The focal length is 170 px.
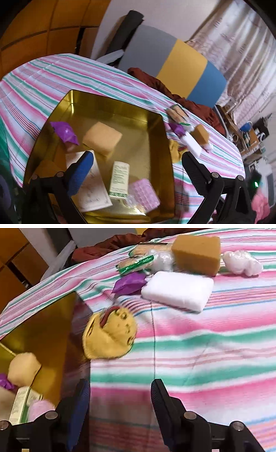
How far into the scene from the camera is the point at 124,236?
47.3 centimetres

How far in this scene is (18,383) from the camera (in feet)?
0.771

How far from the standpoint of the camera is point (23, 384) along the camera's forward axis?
0.236 m

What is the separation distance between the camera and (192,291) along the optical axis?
0.674ft

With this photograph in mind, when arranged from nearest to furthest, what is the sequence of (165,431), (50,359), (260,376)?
(165,431) < (260,376) < (50,359)

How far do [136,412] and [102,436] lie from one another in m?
0.046

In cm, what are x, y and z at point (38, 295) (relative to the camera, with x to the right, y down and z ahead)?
(-32.9, -15.2, 48.1)

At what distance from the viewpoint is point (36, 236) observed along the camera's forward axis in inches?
39.92

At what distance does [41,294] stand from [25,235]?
1076mm

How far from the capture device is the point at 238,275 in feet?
0.726

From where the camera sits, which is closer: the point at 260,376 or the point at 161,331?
the point at 260,376

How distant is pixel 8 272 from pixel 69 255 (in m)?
0.510

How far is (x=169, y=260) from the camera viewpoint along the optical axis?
0.831 feet

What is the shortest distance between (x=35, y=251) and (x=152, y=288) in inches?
55.49

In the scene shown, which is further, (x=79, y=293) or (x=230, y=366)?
(x=79, y=293)

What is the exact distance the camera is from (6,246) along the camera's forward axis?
0.795m

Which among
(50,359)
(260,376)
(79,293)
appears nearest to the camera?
(260,376)

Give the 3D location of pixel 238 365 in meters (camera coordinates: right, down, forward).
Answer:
(0.105, 0.026, 0.151)

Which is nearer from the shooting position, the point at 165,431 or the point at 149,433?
the point at 165,431

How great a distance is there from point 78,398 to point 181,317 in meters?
0.160

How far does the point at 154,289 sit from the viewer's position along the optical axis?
0.763 feet

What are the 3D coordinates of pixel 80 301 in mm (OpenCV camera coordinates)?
(-94, -64, 261)
